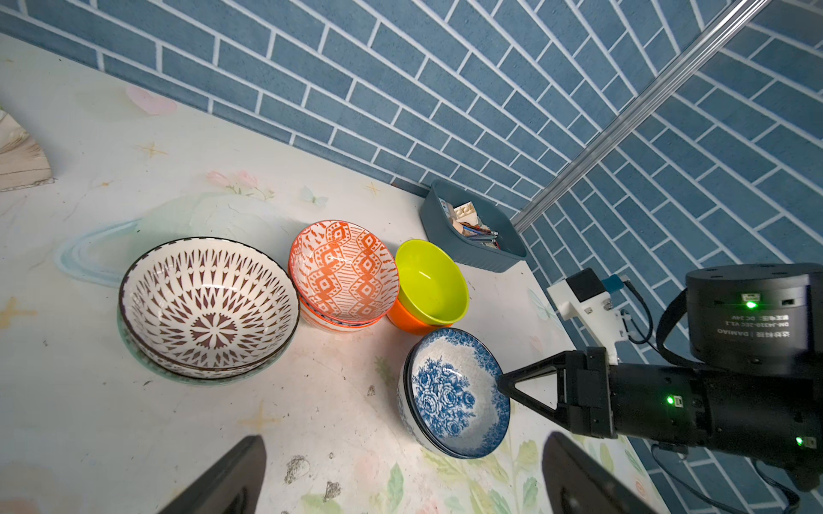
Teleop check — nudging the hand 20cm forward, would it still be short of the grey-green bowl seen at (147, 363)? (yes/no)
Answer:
no
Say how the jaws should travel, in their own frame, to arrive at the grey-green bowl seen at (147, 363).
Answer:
left 16.2cm, then down 4.1cm, then forward 7.7cm
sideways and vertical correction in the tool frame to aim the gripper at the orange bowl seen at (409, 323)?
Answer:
right 0.9cm, then down 11.6cm
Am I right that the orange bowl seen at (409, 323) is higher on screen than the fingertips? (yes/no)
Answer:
yes
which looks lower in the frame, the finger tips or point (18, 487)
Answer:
point (18, 487)
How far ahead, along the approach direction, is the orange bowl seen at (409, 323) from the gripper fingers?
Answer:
22.1cm
